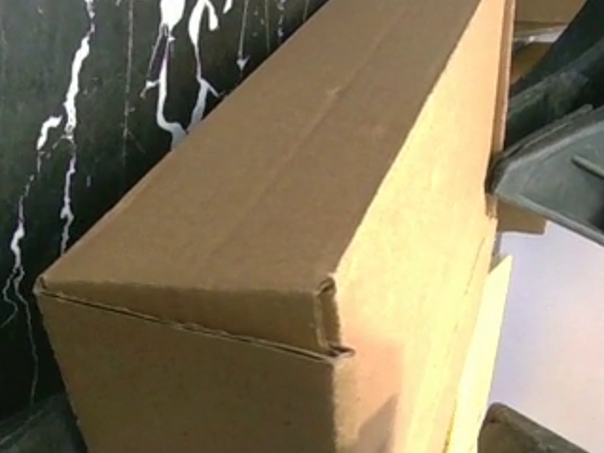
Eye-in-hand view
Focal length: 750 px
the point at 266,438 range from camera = 11.0 centimeters
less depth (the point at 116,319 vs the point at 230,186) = the point at 116,319
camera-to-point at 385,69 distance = 16.3 centimeters
